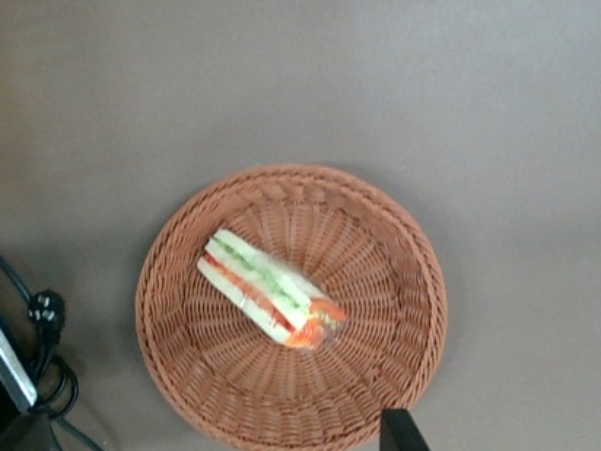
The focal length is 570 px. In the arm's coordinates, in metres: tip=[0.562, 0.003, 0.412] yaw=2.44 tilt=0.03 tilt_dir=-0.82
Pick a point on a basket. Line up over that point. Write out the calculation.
Basket: at (401, 244)
Where the gripper would land: (285, 216)
Offset right in the picture ≈ 0.110 m
Offset up in the picture ≈ -0.023 m
Picture right, in the arm's axes = (cos(yaw), sin(yaw)) = (cos(2.44), sin(2.44)) = (-0.764, 0.645)
Picture up, in the arm's axes = (-sin(yaw), cos(yaw)) = (-0.645, -0.764)
Move = offset right × picture right + offset up × picture up = 0.110 × (-0.764, 0.645) + (-0.023) × (-0.645, -0.764) = (-0.069, 0.089) m
Target = tip + move = (0.562, 0.003) + (-0.069, 0.089) = (0.493, 0.092) m
Distance to move = √((-0.069)² + 0.089²) = 0.113 m
Already lined up (within 0.02 m)? 0.113 ≥ 0.02, so no
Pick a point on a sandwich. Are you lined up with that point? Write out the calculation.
Sandwich: at (272, 288)
Where the gripper would land: (285, 216)
Offset right in the picture ≈ -0.009 m
Offset up in the picture ≈ -0.050 m
Picture right, in the arm's axes = (cos(yaw), sin(yaw)) = (cos(2.44), sin(2.44)) = (-0.764, 0.645)
Picture up, in the arm's axes = (-sin(yaw), cos(yaw)) = (-0.645, -0.764)
Move = offset right × picture right + offset up × picture up = -0.009 × (-0.764, 0.645) + (-0.050) × (-0.645, -0.764) = (0.039, 0.032) m
Target = tip + move = (0.562, 0.003) + (0.039, 0.032) = (0.601, 0.035) m
Distance to move = √(0.039² + 0.032²) = 0.050 m
Lined up (within 0.02 m)? 0.050 ≥ 0.02, so no
